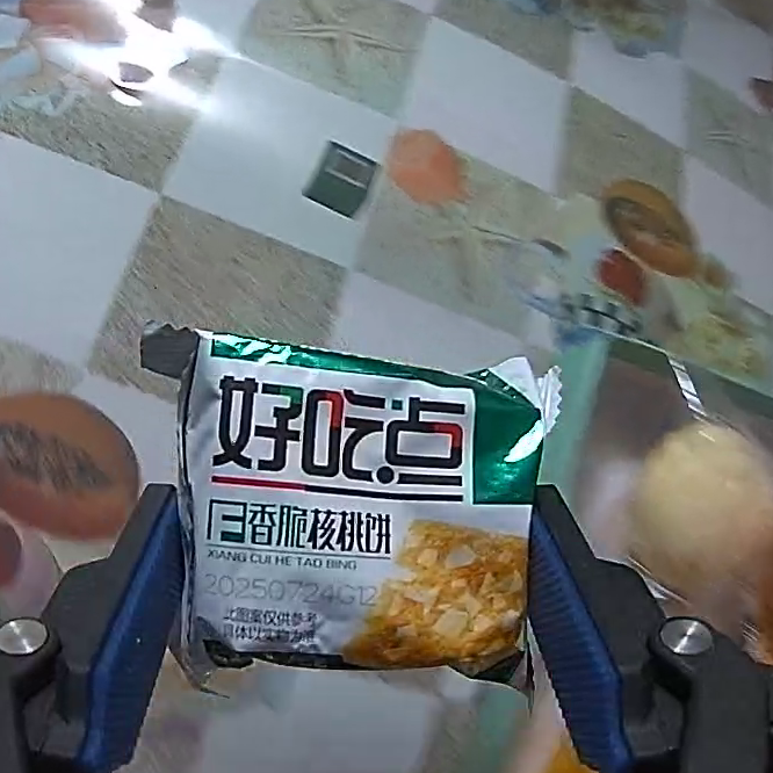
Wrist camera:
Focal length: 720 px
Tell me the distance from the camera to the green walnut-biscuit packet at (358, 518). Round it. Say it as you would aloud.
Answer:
Ten centimetres.
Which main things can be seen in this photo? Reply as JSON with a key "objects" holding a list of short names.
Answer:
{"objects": ["biscuit packet", "gripper jaws", "checked patterned surface", "small dark green square object"]}
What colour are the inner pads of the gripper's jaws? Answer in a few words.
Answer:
Dark blue
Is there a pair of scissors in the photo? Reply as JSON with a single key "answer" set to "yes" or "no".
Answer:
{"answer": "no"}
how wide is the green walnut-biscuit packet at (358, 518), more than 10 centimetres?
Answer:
No.
